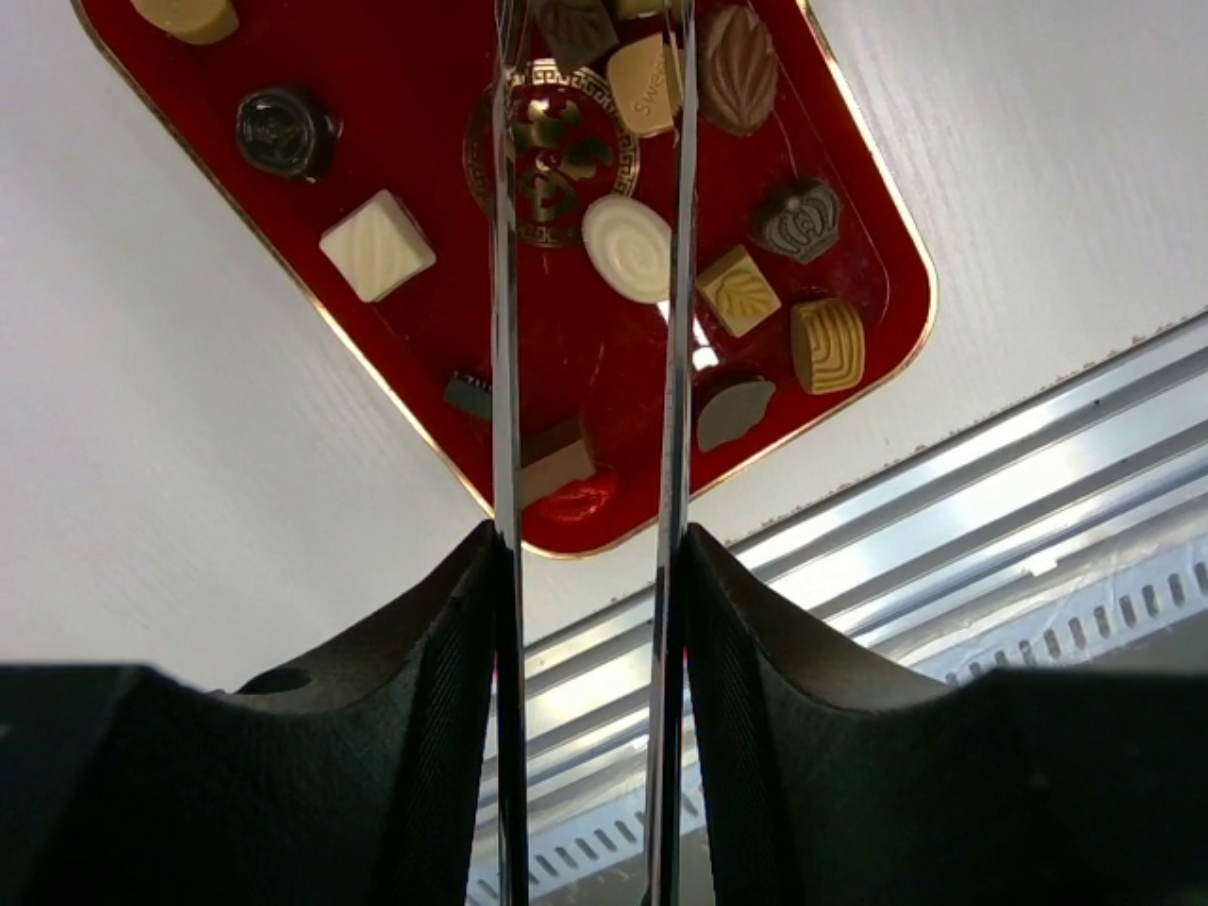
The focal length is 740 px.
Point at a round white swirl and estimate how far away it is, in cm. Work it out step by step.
Position in the image: (627, 236)
Edges: (627, 197), (627, 297)
Apparent span = 297 − 197 = 100 px
Real span ≈ 3.1 cm
Distance from the camera = focal length × real span ÷ apparent span = 740 × 3.1 ÷ 100 = 22.9 cm
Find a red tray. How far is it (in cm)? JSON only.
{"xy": [401, 70], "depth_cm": 21.9}
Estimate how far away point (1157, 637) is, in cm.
31.9
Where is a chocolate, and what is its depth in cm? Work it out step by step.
Position in the image: (740, 67)
Edges: (701, 70), (778, 70)
Apparent span = 778 − 701 = 77 px
Real span ≈ 2.2 cm
Distance from the camera = focal length × real span ÷ apparent span = 740 × 2.2 ÷ 77 = 21.1 cm
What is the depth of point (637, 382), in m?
0.26
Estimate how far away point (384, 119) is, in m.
0.22
